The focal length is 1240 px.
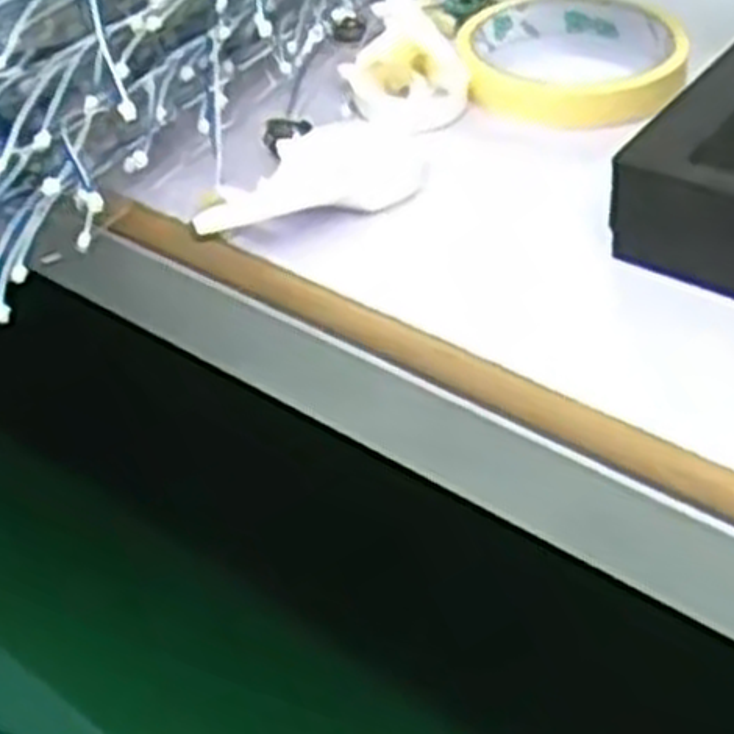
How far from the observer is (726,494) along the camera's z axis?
0.321 m

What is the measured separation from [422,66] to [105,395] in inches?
22.51

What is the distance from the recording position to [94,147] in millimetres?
418

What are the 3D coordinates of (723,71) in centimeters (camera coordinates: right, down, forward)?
(12.0, -10.0, 41.4)

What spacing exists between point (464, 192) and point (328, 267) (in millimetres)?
55

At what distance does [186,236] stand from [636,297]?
5.99 inches

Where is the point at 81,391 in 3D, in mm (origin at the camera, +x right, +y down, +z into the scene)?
(-225, 18, 977)

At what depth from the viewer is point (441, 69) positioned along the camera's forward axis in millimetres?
474

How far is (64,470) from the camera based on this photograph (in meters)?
1.005

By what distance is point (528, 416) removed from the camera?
1.168ft

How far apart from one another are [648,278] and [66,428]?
0.692 metres

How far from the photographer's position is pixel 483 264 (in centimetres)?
42.6

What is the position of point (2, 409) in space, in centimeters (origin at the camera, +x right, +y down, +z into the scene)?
(-29.1, 3.3, 99.0)

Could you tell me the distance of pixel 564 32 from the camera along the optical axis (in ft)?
1.712

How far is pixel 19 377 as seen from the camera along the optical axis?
974mm

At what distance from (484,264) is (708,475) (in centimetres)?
13.1

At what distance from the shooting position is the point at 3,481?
39.80 inches
